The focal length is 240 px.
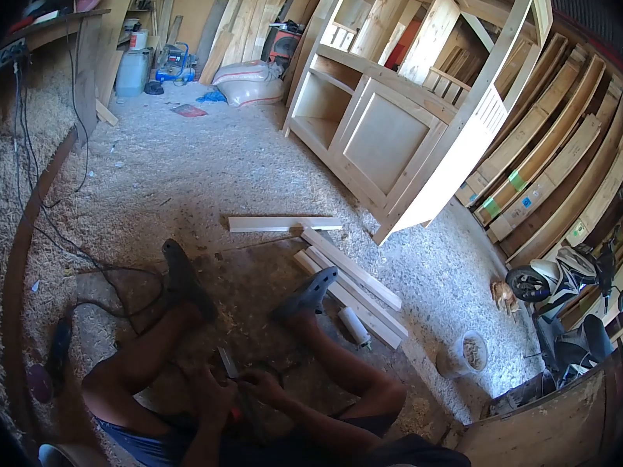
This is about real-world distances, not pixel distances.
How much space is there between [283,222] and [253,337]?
53.1cm

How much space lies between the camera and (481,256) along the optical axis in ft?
5.728

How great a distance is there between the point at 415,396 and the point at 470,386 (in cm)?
45.7

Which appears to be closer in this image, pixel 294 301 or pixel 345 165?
pixel 294 301

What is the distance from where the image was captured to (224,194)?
104.7cm

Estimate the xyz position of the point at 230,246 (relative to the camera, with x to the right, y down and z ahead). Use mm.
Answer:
(-311, 49, 886)

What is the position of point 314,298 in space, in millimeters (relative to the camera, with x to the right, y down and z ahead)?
(11, 216, 774)

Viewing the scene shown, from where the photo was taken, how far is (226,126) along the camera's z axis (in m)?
1.558

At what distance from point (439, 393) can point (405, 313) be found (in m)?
0.438

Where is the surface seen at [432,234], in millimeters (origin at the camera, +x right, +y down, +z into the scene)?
(869, 10, 1568)

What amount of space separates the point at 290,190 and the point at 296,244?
373mm

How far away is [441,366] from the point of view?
0.860m

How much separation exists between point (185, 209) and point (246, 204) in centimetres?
28.4

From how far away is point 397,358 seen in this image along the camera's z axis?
809 mm

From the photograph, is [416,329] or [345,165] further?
[345,165]

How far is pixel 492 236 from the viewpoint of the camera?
6.771 feet

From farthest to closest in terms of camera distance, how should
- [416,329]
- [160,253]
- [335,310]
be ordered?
[416,329] → [335,310] → [160,253]

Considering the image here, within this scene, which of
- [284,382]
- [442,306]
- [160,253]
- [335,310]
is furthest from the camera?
[442,306]

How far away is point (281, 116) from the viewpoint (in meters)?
2.055

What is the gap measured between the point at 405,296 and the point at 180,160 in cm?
135.5

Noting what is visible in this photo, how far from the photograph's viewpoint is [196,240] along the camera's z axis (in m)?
0.842

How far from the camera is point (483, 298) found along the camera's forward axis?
1.345 metres

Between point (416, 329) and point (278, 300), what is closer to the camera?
point (278, 300)
